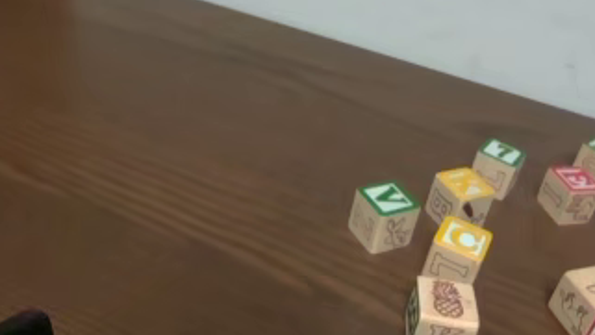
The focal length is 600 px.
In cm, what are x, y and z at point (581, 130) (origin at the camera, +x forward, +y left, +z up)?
(54.9, -26.8, 3.5)

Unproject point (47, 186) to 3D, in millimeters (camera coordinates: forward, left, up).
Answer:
(384, 153, -11)

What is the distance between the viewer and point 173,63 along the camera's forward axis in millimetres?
542

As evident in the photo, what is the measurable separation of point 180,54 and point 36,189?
22.3 cm

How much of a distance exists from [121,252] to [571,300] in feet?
0.831

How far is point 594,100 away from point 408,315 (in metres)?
0.378

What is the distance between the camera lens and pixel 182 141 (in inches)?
17.49

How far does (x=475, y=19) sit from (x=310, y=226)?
31.8 centimetres

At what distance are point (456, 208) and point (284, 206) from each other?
112 millimetres

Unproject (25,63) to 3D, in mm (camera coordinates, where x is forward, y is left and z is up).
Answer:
(508, 223, 86)

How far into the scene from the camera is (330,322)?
32.4cm

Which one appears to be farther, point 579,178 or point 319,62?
point 319,62

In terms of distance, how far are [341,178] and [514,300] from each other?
0.144m

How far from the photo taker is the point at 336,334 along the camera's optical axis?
318 millimetres

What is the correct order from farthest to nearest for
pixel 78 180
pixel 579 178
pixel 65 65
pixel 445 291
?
pixel 65 65
pixel 579 178
pixel 78 180
pixel 445 291

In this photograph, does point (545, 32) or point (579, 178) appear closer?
point (579, 178)

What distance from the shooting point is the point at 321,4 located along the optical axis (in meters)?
0.636

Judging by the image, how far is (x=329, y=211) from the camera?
39.9cm

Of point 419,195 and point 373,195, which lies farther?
point 419,195

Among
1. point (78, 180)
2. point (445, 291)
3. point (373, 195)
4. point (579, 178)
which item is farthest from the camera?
point (579, 178)

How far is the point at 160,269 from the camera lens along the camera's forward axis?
1.112 feet

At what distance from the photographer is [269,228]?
0.379 meters

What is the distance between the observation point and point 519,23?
567mm
